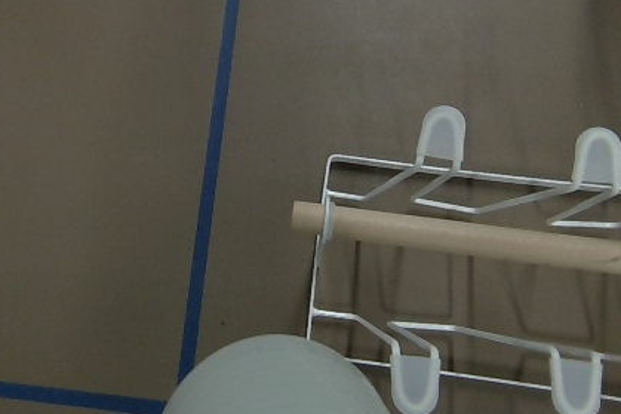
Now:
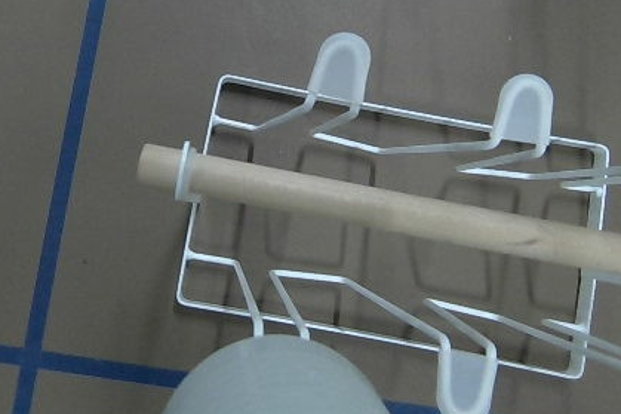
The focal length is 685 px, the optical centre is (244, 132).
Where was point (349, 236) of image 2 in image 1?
[454, 290]
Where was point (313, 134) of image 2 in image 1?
[414, 199]
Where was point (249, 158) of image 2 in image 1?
hidden
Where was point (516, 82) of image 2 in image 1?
[588, 134]
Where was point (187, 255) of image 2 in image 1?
[313, 313]
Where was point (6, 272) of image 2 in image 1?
[158, 335]
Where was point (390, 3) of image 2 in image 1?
[470, 84]
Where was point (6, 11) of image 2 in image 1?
[147, 115]
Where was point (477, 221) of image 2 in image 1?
[569, 245]
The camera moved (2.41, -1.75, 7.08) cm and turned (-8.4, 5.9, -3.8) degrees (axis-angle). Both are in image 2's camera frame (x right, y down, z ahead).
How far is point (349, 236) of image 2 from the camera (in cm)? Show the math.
In image 1: (454, 290)
Lens distortion: small
With the camera's turn undone = (454, 290) rotated by (8.4, -5.9, 3.8) degrees = (368, 195)
Disparity in y = 195 - 236 = -41 px
Pixels from centre = 195 - 132 = 63 px
Depth = (focal length * move down - pixels from centre * move ahead) / disparity = (685 * (-1.75) - 63 * 7.08) / (-41) = (-1198.75 - 446.04) / (-41) = -1644.79 / (-41) = 40.1 cm
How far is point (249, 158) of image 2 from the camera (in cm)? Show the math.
In image 1: hidden, so can't triangulate
Estimated depth ~ 40.0 cm
